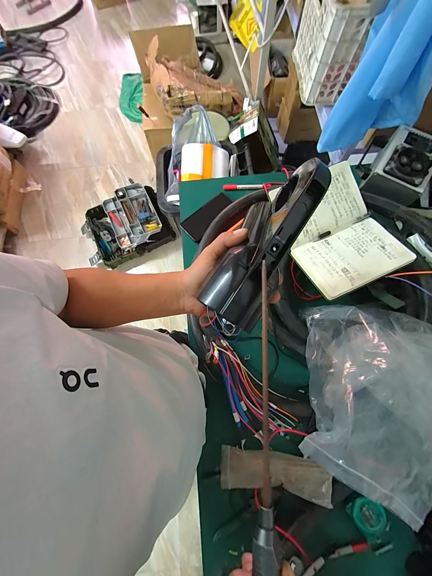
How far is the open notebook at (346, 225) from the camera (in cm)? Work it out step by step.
Edges: (331, 166), (404, 266)
Physical span parallel to the image plane ≈ 28.3 cm
Span in pixels = √((404 - 331)² + (266 - 166)²) = 124 px
Focal length ≈ 230 px
Depth = focal length × physical span / span in pixels = 230 × 28.3 / 124 = 52.5 cm
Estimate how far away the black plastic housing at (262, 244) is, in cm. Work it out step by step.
Edges: (317, 158), (228, 322)
Physical span parallel to the image plane ≈ 20.4 cm
Span in pixels = √((317 - 228)² + (322 - 158)²) = 187 px
Depth = focal length × physical span / span in pixels = 230 × 20.4 / 187 = 25.1 cm
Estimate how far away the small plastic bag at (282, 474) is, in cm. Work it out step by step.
Edges: (220, 465), (331, 485)
Physical span parallel to the image plane ≈ 22.5 cm
Span in pixels = √((331 - 220)² + (485 - 465)²) = 113 px
Depth = focal length × physical span / span in pixels = 230 × 22.5 / 113 = 45.8 cm
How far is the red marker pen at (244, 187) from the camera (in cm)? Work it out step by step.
Edges: (222, 187), (269, 186)
Physical span parallel to the image plane ≈ 14.0 cm
Span in pixels = √((269 - 222)² + (187 - 186)²) = 47 px
Depth = focal length × physical span / span in pixels = 230 × 14.0 / 47 = 68.5 cm
